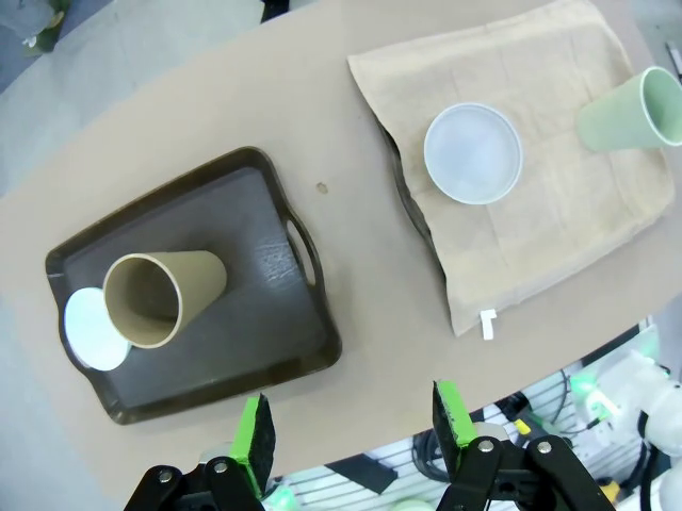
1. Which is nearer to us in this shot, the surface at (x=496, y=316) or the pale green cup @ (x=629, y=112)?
The pale green cup @ (x=629, y=112).
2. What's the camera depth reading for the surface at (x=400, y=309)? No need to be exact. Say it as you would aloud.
Nineteen inches.
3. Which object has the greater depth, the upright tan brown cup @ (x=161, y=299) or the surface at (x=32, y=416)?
The surface at (x=32, y=416).
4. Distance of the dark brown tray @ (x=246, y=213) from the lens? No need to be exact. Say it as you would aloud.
Eighteen inches.
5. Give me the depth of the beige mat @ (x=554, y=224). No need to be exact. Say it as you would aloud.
Eighteen inches.
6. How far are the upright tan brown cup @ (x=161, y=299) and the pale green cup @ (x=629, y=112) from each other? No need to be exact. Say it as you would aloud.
Twenty-two inches.
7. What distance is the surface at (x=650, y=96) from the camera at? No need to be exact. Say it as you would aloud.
Thirteen inches.
